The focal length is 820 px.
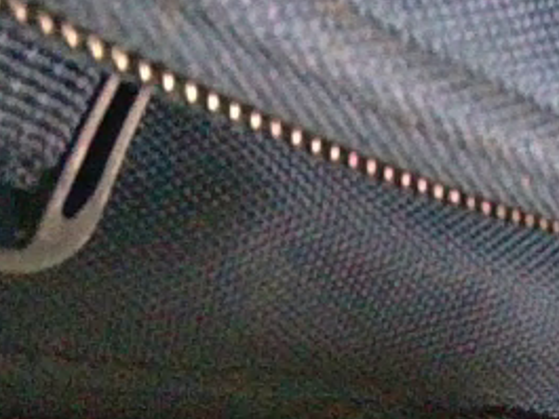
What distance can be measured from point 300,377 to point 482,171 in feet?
0.12

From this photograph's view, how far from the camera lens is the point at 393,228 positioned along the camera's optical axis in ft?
0.27

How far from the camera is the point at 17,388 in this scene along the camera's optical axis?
0.08 meters

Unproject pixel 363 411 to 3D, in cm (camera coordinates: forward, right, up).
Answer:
(9.1, 0.9, -2.2)

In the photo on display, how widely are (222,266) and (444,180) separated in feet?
0.09

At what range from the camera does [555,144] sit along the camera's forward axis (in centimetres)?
6.2

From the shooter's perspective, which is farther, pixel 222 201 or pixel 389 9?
pixel 222 201

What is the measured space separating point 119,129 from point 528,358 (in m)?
0.05

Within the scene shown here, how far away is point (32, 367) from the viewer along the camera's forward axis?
8.1 cm

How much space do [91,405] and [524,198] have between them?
0.05 meters

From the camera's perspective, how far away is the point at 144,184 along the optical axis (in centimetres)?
7.3

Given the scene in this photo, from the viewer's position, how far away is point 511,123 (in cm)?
6.0

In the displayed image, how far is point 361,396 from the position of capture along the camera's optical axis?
0.296ft

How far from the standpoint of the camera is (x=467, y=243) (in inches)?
3.38

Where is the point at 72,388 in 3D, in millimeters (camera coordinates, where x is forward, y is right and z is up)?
(83, -21, -18)

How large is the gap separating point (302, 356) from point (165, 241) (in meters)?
0.02

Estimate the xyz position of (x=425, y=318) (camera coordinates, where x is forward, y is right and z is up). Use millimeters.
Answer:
(87, 15, -11)

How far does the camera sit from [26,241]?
0.06 m
